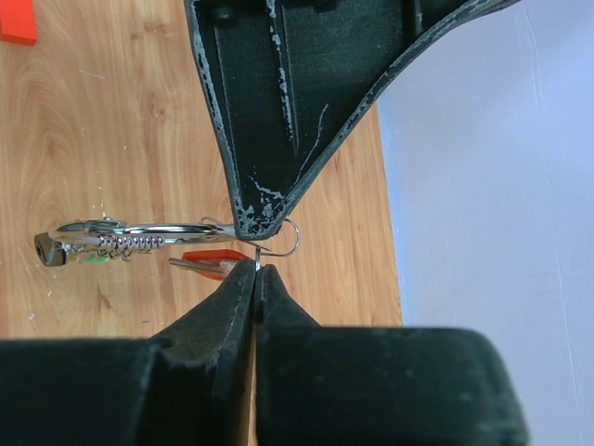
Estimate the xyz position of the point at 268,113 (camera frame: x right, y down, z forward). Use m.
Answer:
(-0.009, -0.034, 0.124)

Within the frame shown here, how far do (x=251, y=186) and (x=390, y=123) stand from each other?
0.63 metres

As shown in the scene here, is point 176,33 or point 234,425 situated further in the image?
point 176,33

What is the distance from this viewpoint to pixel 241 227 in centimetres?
13.9

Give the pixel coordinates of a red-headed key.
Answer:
(210, 259)

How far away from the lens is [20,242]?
11.83 inches

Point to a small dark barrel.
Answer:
[48, 249]

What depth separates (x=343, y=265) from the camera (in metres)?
0.60

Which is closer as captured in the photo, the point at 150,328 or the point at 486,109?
the point at 150,328

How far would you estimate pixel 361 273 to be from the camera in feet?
2.07

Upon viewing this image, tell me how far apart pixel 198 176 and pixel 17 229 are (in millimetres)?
181

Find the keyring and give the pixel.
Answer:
(152, 229)

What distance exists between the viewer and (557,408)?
1.850 feet

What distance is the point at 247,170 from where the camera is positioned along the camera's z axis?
5.18 inches

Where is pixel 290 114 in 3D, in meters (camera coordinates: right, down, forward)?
(-0.002, -0.034, 0.123)

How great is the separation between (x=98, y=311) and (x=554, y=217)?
0.57m

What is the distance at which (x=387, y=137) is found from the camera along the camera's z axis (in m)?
0.72

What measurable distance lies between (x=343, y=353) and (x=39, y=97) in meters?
0.38

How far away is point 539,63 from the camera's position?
1.850 feet
